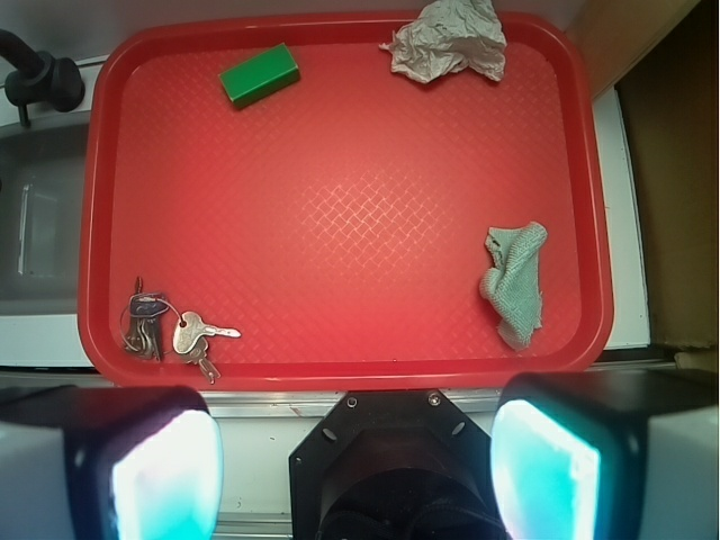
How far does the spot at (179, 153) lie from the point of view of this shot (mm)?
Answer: 325
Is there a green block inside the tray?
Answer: Yes, there is.
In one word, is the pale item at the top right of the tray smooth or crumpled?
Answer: Crumpled
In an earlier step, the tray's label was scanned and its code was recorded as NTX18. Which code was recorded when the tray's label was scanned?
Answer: NTX18
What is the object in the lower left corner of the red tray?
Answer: A bunch of keys
